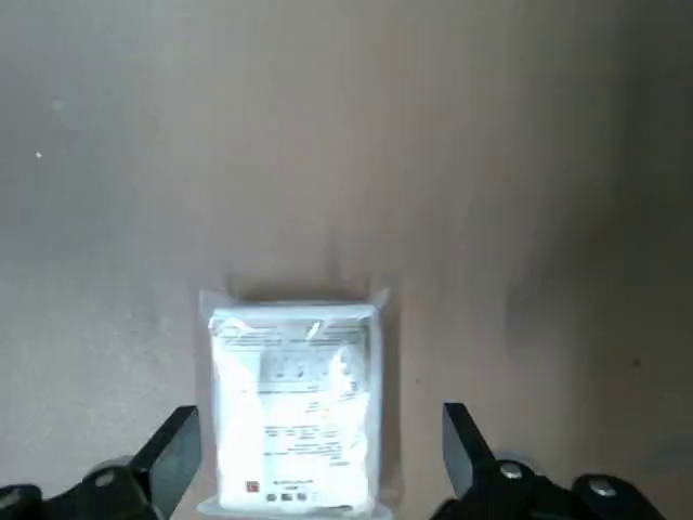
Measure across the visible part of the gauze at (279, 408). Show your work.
Actual size ≈ 7.8 cm
Edge pixels: (213, 408), (381, 408)
Size in pixels = 381 − 213 = 168 px
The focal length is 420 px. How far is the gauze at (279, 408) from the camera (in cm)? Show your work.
Depth = focal length × actual size / size in pixels = 420 × 7.8 / 168 = 19.5 cm
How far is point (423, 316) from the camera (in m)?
0.199
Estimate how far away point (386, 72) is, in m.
0.187
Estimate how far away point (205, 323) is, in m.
0.203
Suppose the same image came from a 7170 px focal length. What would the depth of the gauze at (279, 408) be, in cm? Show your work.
Depth = focal length × actual size / size in pixels = 7170 × 7.8 / 168 = 332.9 cm
